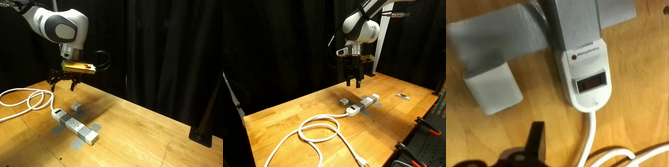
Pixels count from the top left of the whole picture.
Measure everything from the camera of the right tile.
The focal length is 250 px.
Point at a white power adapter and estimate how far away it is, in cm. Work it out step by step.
Pixel: (496, 89)
Endpoints: (473, 96), (514, 78)
Apparent span = √((514 - 473)² + (96 - 78)²) = 45 px
Actual span ≈ 4.1 cm
Distance = focal length × actual span / apparent span = 250 × 4.1 / 45 = 22.8 cm
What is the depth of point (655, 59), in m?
0.316
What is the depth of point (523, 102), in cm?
28.0
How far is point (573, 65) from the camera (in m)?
0.248
